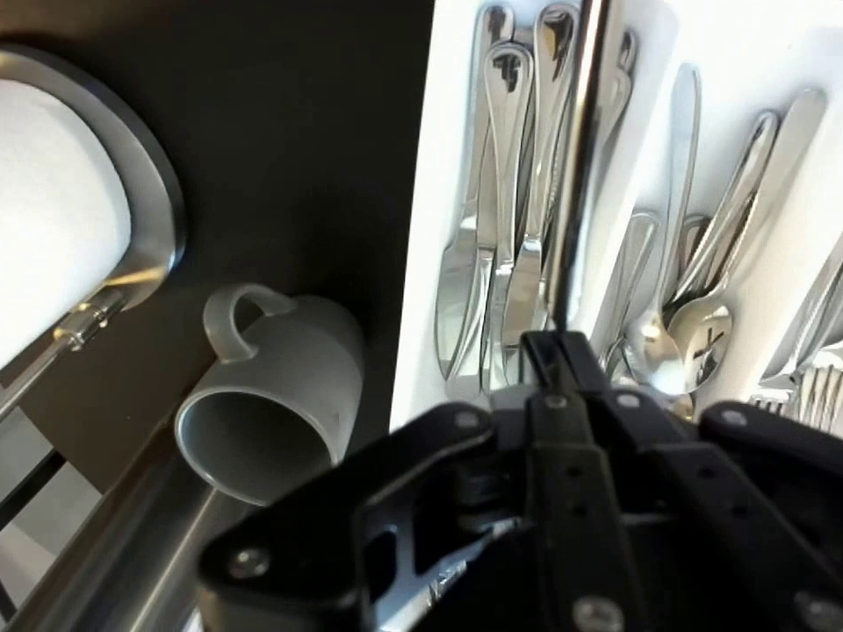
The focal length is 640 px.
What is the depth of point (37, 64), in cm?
33.8
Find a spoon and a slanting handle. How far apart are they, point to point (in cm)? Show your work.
Spoon: at (702, 319), depth ≈ 34.7 cm
Slanting handle: at (234, 349), depth ≈ 32.9 cm
Offset in the image plane ≈ 24.7 cm
Depth offset = 34.7 - 32.9 = 1.8 cm
Distance = √(offset in the image plane² + depth offset²) = √(24.7² + 1.8²) = 24.8 cm
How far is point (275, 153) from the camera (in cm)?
36.0
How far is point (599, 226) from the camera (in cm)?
32.8
